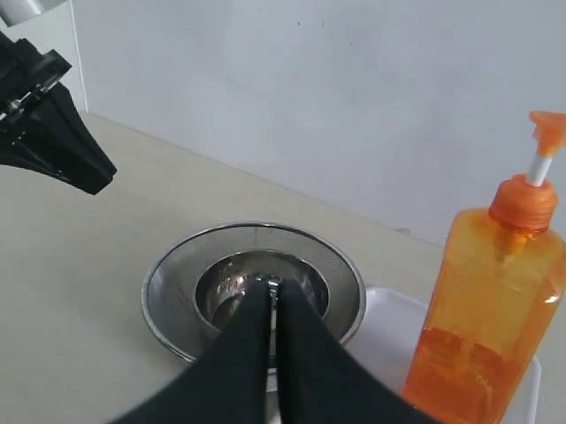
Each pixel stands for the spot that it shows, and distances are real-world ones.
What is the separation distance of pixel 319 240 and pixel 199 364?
0.45 m

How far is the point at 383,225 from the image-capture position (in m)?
0.70

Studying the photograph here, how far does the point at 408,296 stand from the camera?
54.9cm

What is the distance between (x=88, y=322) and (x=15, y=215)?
274 millimetres

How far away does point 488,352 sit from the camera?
0.957 feet

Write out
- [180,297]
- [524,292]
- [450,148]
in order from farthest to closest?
1. [450,148]
2. [180,297]
3. [524,292]

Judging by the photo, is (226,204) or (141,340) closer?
(141,340)

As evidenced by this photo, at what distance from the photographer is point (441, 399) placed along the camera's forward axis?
32.5 centimetres

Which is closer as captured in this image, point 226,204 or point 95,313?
point 95,313

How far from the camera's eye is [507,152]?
0.54 meters

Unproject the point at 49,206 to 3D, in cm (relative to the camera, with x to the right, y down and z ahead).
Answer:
(-35.8, 1.8, 68.1)

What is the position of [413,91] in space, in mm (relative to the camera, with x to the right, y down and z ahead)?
(175, -136, 579)

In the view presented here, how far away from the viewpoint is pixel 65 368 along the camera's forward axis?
1.396ft

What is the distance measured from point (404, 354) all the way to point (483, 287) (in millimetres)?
230

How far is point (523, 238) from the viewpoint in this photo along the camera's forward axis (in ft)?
0.92

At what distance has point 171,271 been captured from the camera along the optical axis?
1.588ft

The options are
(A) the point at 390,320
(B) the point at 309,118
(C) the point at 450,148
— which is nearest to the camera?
(A) the point at 390,320

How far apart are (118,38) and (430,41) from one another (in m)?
0.62

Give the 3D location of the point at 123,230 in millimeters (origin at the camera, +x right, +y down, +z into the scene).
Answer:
(-230, 52, 638)

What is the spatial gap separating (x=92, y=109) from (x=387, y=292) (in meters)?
0.81

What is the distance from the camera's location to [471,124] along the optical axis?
553 millimetres

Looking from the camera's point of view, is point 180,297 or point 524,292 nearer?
point 524,292

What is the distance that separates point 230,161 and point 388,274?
383mm
